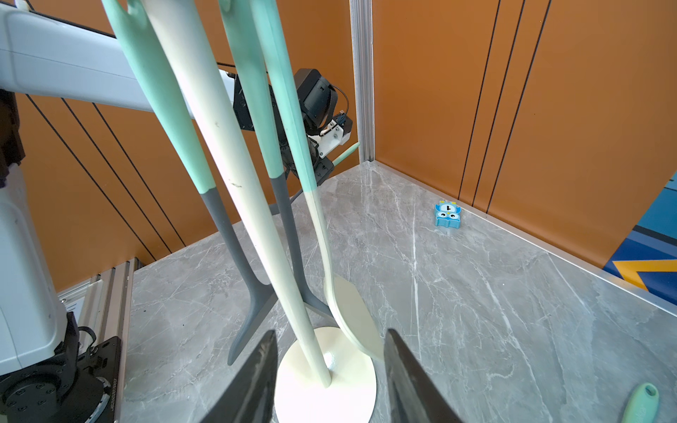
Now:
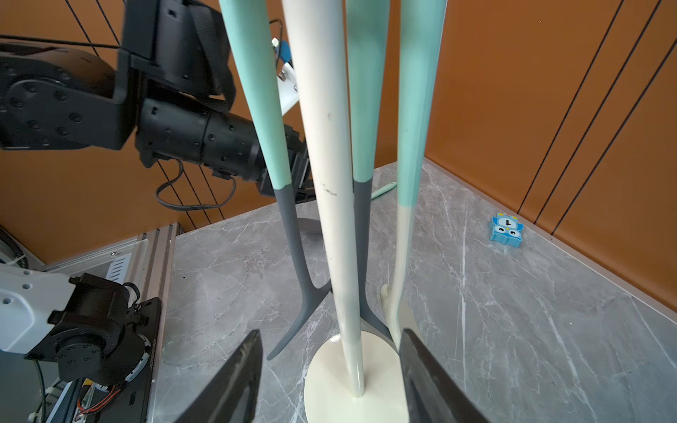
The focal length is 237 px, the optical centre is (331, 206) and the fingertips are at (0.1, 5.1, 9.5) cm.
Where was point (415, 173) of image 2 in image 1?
[305, 162]
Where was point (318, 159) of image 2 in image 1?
[218, 159]
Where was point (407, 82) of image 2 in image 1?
[277, 94]
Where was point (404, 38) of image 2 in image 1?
[266, 62]
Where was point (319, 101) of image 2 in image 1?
[206, 113]
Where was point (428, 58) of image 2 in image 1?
[282, 75]
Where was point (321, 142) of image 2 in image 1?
[216, 145]
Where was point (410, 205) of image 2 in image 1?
[313, 189]
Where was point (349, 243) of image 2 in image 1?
[267, 228]
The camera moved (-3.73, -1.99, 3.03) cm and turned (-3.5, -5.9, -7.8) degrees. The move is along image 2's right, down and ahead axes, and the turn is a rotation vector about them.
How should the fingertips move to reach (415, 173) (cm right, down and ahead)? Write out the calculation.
Same point in image 1: (305, 162)
Lens distortion: small
With the camera's turn undone = (305, 162) rotated by (3.5, 5.9, 7.8) degrees = (337, 146)
Disparity in x = 337 - 415 = -78 px
Pixels from centre = 337 - 331 = 6 px
Depth = (focal length × move right - pixels from centre × move ahead) / disparity = (237 × (-3.73) - 6 × 3.03) / (-78) = (-884.01 - 18.18) / (-78) = -902.19 / (-78) = 11.6 cm
Right of the camera = (x - centre x) × depth / focal length = (415 - 331) × 11.6 / 237 = 4.1 cm
Down from the camera = (y - centre y) × depth / focal length = (173 - 206) × 11.6 / 237 = -1.6 cm
Offset = (right, down, depth) - fingertips = (4.1, -1.6, 11.6) - (0.1, 5.1, 9.5) = (4.0, -6.7, 2.1) cm
Between the fingers? no
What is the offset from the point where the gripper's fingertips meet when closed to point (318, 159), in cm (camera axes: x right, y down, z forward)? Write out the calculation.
Same point in image 1: (218, 159)
Lens distortion: small
With the camera's turn undone = (218, 159) rotated by (3.5, 5.9, 7.8) degrees = (253, 133)
Disparity in x = 253 - 318 = -65 px
Pixels from centre = 253 - 331 = -78 px
Depth = (focal length × move right - pixels from centre × move ahead) / disparity = (237 × (-3.73) - (-78) × 3.03) / (-65) = (-884.01 - (-236.34)) / (-65) = -647.67 / (-65) = 10.0 cm
Right of the camera ≈ -0.5 cm
Down from the camera ≈ -1.8 cm
Offset = (right, down, depth) - fingertips = (-0.5, -1.8, 10.0) - (0.1, 5.1, 9.5) = (-0.6, -6.9, 0.5) cm
Between the fingers? no
